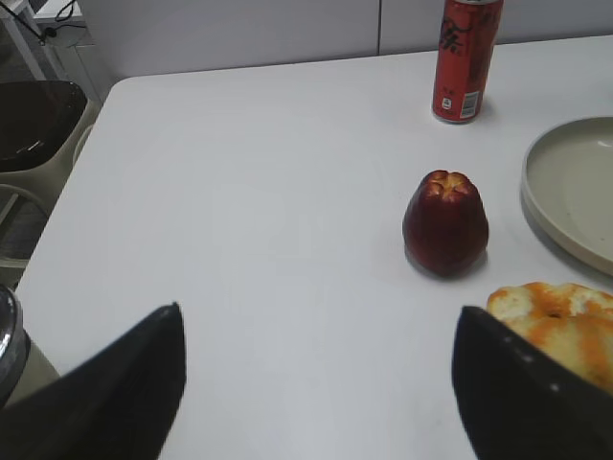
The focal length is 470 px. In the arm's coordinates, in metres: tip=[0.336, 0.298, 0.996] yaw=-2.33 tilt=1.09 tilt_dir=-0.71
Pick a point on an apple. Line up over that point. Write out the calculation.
Apple: at (445, 223)
Spot straight below the gripper: below the image
Offset right in the image ≈ 0.090 m
Offset up in the image ≈ 0.185 m
Image right, in the arm's axes = (cos(yaw), sin(yaw)) = (cos(-2.33), sin(-2.33)) = (-0.688, -0.725)
Image up, in the arm's axes = (-sin(yaw), cos(yaw)) = (0.725, -0.688)
Move = offset right × image right + offset up × image up = 0.090 × (-0.688, -0.725) + 0.185 × (0.725, -0.688) = (0.072, -0.193) m
New position = tip + move = (0.336, 0.298) + (0.072, -0.193) = (0.408, 0.105) m
Length of the move = √(0.072² + (-0.193)²) = 0.206 m
Lined up before moving (within 0.02 m)? 0.206 ≥ 0.02, so no
